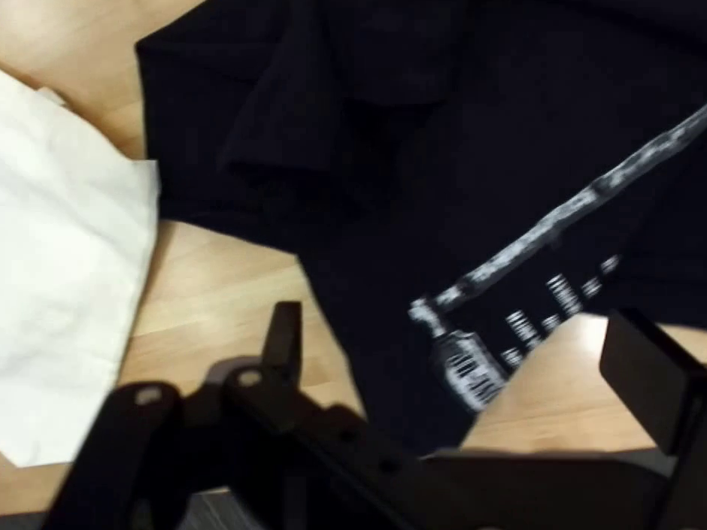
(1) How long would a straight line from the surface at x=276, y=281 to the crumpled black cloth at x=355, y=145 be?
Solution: 5.9 in
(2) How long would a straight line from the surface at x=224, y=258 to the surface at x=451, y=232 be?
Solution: 7.6 in
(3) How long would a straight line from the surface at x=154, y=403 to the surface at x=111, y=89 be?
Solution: 15.1 in
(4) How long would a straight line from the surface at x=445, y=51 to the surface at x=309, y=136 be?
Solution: 3.4 in
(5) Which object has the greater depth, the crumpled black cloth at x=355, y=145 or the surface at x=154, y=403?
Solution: the crumpled black cloth at x=355, y=145
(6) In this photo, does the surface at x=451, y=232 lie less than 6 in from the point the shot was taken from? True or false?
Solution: false
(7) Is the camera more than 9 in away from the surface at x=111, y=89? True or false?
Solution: true
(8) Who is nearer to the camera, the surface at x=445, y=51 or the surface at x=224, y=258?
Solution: the surface at x=445, y=51
